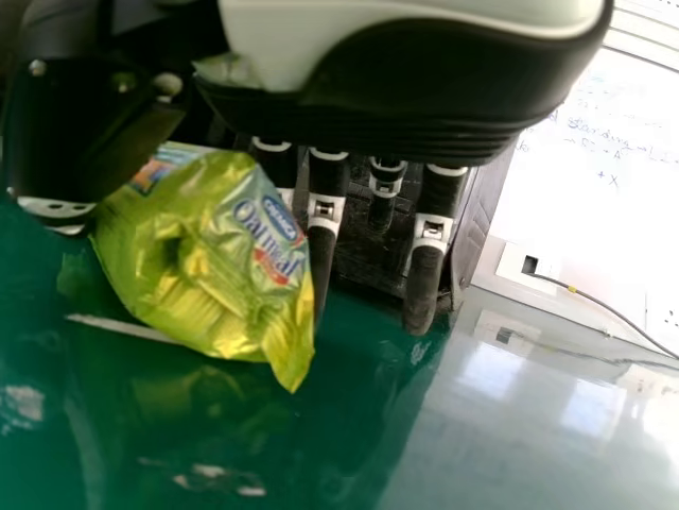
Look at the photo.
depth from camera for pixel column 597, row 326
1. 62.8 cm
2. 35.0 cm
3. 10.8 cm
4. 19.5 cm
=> 1.
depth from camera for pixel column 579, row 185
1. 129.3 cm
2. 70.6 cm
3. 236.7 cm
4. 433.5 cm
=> 2.
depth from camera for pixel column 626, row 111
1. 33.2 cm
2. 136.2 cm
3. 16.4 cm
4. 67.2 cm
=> 4.
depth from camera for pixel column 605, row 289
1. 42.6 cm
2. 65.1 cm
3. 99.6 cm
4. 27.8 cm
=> 2.
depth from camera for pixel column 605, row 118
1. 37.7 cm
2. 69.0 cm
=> 2.
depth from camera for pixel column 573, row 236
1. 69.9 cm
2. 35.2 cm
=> 1.
